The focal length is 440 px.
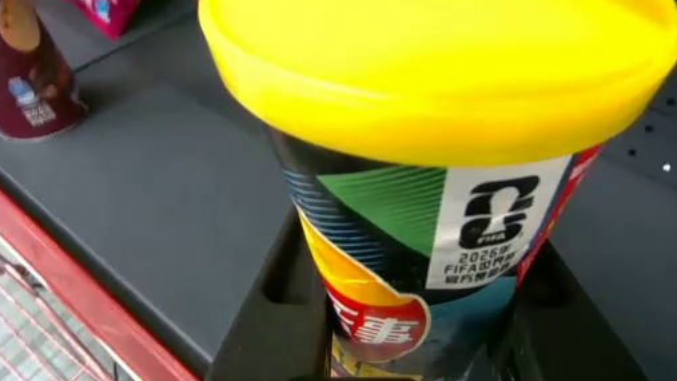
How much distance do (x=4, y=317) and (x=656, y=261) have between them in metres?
1.437

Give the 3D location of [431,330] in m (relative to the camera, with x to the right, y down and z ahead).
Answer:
(0.017, 0.025, 0.077)

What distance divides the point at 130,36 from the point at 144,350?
31.9cm

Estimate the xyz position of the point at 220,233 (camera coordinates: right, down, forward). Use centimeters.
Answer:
(-7.5, 2.8, 29.0)

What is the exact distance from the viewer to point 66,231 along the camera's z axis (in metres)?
0.293

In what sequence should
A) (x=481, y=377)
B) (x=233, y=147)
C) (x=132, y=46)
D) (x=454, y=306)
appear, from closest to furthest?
(x=454, y=306) < (x=481, y=377) < (x=233, y=147) < (x=132, y=46)

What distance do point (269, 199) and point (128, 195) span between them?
9.6 centimetres

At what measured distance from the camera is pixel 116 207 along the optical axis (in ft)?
1.000

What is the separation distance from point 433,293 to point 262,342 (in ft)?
0.099

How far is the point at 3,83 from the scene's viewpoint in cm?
30.5

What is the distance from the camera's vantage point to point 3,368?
114.4cm

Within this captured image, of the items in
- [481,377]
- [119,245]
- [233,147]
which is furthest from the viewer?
[233,147]

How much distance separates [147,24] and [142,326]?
0.323 m

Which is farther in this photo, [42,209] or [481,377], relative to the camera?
[42,209]

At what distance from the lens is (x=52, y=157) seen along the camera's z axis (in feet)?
1.103

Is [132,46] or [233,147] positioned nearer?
[233,147]

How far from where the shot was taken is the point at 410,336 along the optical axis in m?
0.079

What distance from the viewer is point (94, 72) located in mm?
401

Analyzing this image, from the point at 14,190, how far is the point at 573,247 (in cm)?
38.3

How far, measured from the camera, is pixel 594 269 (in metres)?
0.270

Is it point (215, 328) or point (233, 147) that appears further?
point (233, 147)

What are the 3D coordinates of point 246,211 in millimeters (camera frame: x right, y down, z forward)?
(-61, 15, 302)

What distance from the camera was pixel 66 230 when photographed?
0.293 m
